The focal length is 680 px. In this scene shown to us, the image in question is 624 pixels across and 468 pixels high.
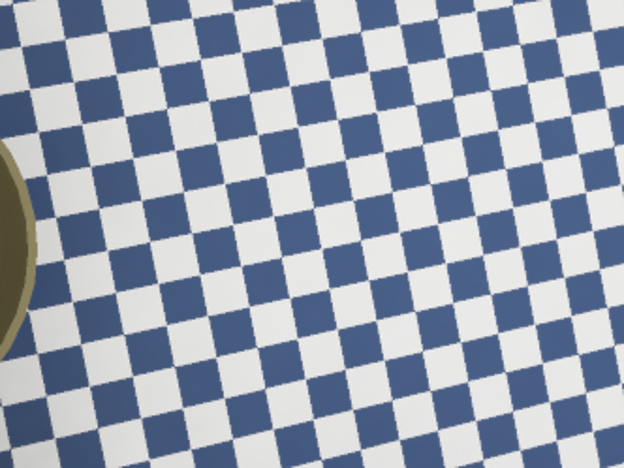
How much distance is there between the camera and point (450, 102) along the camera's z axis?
287 millimetres

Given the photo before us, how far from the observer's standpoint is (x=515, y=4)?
290 mm

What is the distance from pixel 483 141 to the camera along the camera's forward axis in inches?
11.46

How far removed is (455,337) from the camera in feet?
0.965

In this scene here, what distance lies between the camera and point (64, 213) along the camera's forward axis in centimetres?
25.6

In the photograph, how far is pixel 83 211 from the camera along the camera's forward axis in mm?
258
